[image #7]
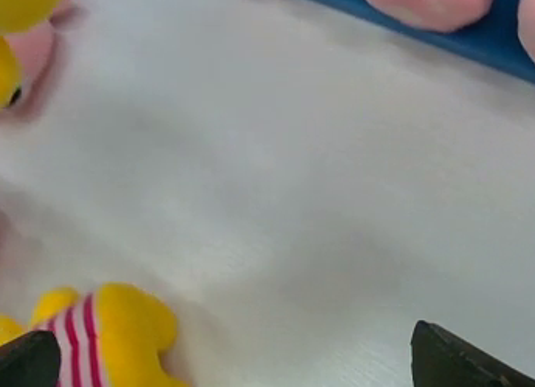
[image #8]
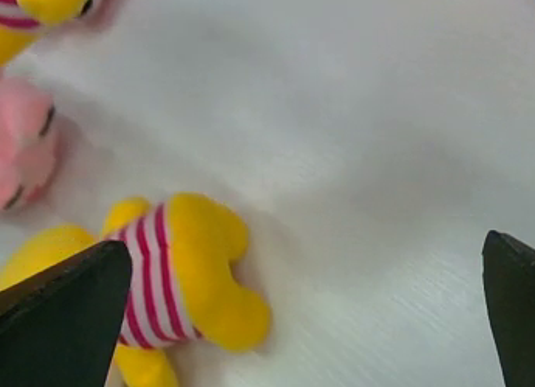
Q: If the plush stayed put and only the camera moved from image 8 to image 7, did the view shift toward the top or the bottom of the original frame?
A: The top.
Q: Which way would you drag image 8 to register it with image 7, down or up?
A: Down.
